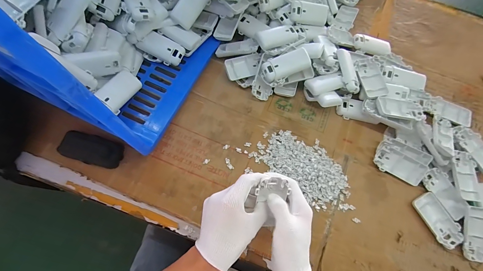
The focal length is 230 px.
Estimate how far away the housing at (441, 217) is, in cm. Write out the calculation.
Edges: (421, 194), (457, 245)
Real size ≈ 11.6 cm
Size in the image = √((457 − 421)² + (245 − 194)²) = 62 px
Depth = focal length × real size / size in the image = 230 × 11.6 / 62 = 43.0 cm
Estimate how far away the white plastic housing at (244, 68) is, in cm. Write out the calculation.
Edges: (225, 66), (260, 58)
Real size ≈ 7.9 cm
Size in the image = √((260 − 225)² + (66 − 58)²) = 36 px
Depth = focal length × real size / size in the image = 230 × 7.9 / 36 = 50.5 cm
